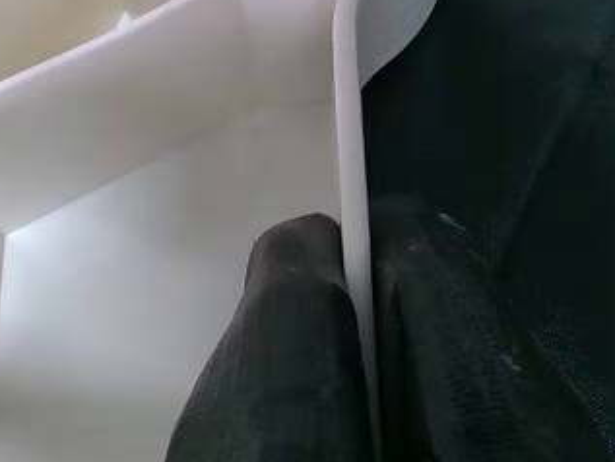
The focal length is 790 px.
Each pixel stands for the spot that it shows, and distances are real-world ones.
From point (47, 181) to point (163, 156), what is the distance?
0.069ft

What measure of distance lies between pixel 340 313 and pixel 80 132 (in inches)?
2.95

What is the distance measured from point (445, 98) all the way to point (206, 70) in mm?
43

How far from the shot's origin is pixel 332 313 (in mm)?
70

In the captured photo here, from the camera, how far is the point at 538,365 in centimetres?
6.5

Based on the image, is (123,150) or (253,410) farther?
(123,150)

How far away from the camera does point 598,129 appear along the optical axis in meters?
0.137

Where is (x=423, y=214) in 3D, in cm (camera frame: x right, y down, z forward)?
(1.2, -0.2, 8.2)

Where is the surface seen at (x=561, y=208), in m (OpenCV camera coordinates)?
(0.042, -0.004, 0.133)

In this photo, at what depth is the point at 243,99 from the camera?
13.8cm

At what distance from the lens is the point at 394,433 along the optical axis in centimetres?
6.8

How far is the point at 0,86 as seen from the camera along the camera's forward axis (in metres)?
0.115

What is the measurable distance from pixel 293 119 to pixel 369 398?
75 mm

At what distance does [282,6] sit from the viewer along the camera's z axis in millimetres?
117

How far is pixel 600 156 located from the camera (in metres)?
0.135

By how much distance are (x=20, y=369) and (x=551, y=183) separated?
96 millimetres

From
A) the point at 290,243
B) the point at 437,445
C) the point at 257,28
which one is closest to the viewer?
the point at 437,445

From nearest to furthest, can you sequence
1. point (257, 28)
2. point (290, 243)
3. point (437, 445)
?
1. point (437, 445)
2. point (290, 243)
3. point (257, 28)

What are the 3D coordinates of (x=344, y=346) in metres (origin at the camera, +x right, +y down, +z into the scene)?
(0.003, 0.010, 0.068)

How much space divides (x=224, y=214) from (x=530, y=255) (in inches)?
2.04

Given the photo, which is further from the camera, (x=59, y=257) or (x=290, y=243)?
(x=59, y=257)

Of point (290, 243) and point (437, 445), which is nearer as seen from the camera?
point (437, 445)

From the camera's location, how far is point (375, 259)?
0.256 ft
